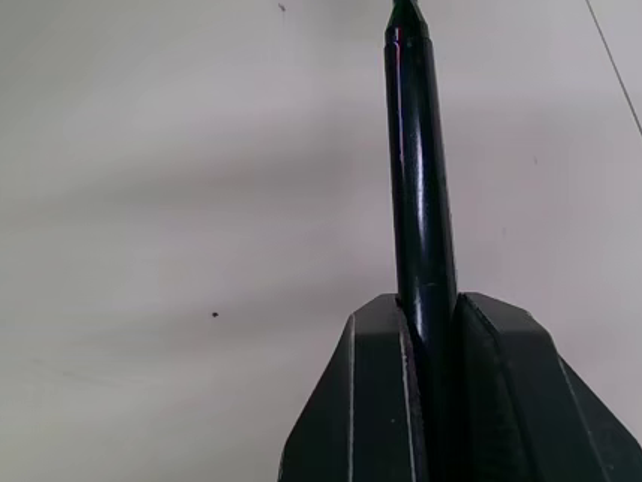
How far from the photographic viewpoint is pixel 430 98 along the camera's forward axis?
0.339ft

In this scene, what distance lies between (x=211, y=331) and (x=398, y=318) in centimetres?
11.3

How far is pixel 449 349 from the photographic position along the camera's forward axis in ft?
0.28

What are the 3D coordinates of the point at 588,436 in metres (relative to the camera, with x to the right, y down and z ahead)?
(0.028, 0.021, 0.060)

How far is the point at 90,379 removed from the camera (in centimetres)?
17.4

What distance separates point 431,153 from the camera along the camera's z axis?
9.9 cm

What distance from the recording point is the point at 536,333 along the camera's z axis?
0.07 m

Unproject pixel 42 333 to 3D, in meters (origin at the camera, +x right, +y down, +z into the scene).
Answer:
(-0.082, 0.027, 0.175)

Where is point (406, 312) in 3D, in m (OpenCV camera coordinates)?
(0.013, 0.011, 0.090)

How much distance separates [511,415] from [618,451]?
0.038ft

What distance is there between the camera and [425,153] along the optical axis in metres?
0.10

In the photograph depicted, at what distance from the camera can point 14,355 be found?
171mm

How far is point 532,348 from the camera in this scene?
0.07m

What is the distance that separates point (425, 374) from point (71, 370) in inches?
5.01

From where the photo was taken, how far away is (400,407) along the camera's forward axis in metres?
0.06
